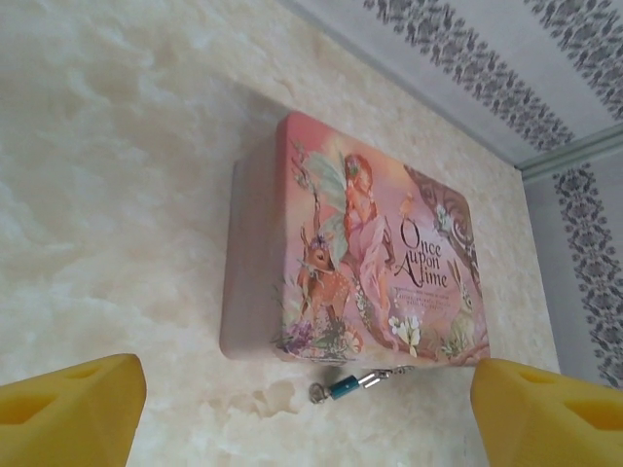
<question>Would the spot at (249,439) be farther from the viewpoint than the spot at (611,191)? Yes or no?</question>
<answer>no</answer>
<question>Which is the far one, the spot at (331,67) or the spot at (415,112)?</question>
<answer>spot at (415,112)</answer>
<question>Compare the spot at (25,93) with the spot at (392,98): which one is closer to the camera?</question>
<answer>spot at (25,93)</answer>
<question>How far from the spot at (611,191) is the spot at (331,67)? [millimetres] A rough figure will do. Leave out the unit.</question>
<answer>611</answer>
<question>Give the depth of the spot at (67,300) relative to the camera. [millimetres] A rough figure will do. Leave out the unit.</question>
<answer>235</answer>
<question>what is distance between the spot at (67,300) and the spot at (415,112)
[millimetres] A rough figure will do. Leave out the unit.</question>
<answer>518</answer>
